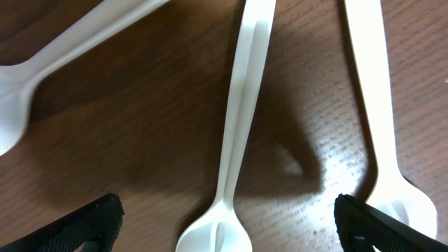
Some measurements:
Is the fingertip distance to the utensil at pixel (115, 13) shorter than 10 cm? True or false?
True.
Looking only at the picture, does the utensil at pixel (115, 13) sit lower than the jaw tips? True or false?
False.
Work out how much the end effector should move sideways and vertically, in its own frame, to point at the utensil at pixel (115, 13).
Left: 4.0 cm, up: 7.3 cm.
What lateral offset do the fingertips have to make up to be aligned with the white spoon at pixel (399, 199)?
Right: 8.1 cm.
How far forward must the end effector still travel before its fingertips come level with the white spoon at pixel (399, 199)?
Approximately 0.7 cm.
